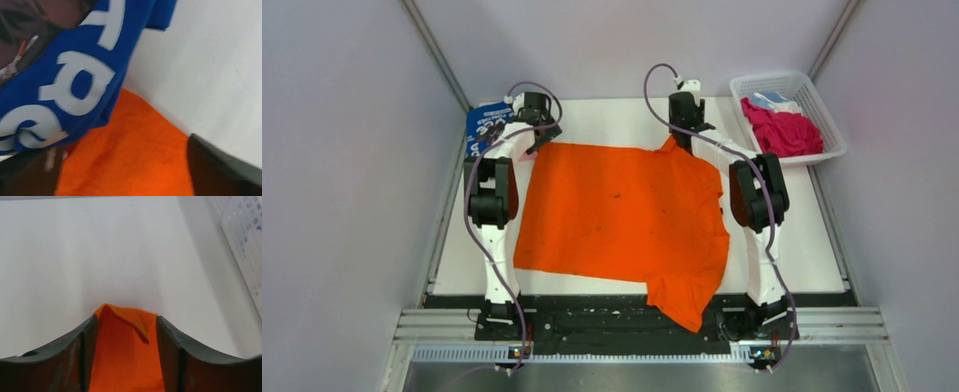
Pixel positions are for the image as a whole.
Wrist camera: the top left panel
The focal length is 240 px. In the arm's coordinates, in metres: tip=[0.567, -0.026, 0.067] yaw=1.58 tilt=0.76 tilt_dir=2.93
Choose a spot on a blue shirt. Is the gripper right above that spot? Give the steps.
Blue shirt: at (73, 86)
Spot straight below the gripper: (113, 126)
Offset right in the image ≈ -0.030 m
Offset up in the image ≈ 0.034 m
Image right, in the arm's axes = (cos(yaw), sin(yaw)) = (cos(1.58), sin(1.58)) = (-0.009, 1.000)
Image up, in the arm's axes = (-sin(yaw), cos(yaw)) = (-1.000, -0.009)
Move = offset right × image right + offset up × image up = -0.030 × (-0.009, 1.000) + 0.034 × (-1.000, -0.009) = (-0.034, -0.030) m
Target = tip + move = (0.567, -0.026) + (-0.034, -0.030) = (0.533, -0.056) m
Distance to move = √((-0.034)² + (-0.030)²) = 0.045 m
Lined up (within 0.02 m)? 0.045 ≥ 0.02, so no
